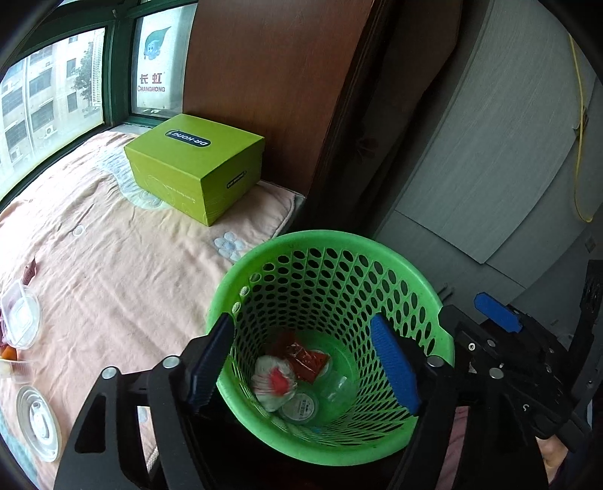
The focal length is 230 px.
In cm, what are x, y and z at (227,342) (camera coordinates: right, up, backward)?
(-3.5, -4.0, -10.0)

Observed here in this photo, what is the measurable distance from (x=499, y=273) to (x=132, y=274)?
964 millimetres

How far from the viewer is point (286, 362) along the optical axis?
0.363m

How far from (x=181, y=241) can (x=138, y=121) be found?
0.614 metres

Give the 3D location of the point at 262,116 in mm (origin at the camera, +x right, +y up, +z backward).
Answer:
(-63, 231, -329)

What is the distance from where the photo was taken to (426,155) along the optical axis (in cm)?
47.0

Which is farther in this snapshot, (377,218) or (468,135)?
(377,218)

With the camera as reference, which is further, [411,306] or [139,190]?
[139,190]

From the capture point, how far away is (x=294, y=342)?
38.6 cm

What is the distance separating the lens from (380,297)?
0.334m

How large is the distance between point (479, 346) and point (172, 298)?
0.954ft

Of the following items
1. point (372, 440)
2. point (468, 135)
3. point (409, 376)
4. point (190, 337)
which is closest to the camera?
point (409, 376)

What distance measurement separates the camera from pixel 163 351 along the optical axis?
196 millimetres

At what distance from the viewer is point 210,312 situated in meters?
0.204

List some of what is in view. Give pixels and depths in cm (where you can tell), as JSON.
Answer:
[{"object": "clear plastic food container", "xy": [21, 320]}, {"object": "round green perforated plastic basket", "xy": [411, 278], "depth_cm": 28.4}, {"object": "red foil packet", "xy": [303, 356], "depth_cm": 36.9}, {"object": "clear round plastic lid", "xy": [37, 422]}, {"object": "clear plastic cup", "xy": [337, 388]}, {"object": "lime-green cardboard box", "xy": [196, 166], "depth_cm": 25.9}]

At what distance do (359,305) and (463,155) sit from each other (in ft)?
1.453

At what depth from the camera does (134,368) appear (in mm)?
173

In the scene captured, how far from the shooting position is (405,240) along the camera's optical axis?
66.3 cm
